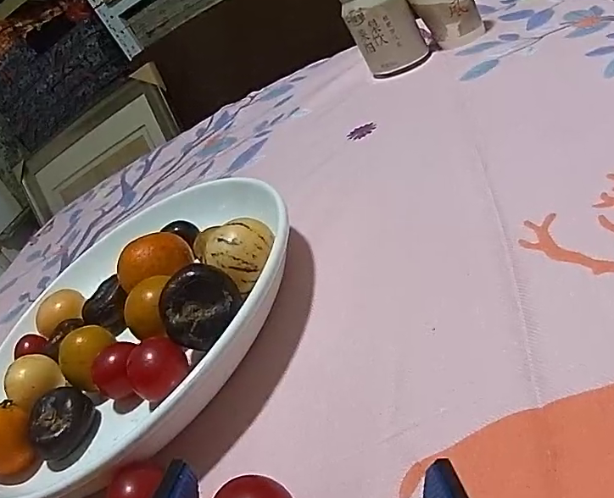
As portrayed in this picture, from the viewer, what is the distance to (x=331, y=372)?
0.21 meters

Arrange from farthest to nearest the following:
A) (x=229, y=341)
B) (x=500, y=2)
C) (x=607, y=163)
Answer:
(x=500, y=2)
(x=607, y=163)
(x=229, y=341)

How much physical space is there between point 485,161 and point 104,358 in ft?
0.76

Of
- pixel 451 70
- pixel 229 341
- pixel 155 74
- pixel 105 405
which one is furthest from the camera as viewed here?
pixel 155 74

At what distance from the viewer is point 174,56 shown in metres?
1.39

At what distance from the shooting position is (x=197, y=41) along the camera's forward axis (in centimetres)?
136.1

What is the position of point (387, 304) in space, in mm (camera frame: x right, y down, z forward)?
(35, 24, 227)

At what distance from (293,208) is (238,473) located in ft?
0.66

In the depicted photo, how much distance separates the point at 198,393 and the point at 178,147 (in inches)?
20.64

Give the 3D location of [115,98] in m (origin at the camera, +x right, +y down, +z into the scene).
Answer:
(-0.558, -0.462, 1.437)

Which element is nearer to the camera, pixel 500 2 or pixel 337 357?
pixel 337 357

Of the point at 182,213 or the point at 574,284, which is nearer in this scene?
the point at 574,284

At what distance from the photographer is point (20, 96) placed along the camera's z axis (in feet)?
5.26

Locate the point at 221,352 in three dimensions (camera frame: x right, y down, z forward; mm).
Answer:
(-34, 40, 201)

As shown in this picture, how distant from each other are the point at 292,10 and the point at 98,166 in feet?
2.45

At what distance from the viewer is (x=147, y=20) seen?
1.39m

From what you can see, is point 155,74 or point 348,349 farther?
point 155,74

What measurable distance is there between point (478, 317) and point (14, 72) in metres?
1.86

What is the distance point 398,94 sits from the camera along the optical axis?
445 mm

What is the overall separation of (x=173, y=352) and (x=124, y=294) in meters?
0.11

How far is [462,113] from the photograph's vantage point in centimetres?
34.9

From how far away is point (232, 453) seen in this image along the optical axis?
0.20 metres

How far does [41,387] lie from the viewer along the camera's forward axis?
272 mm
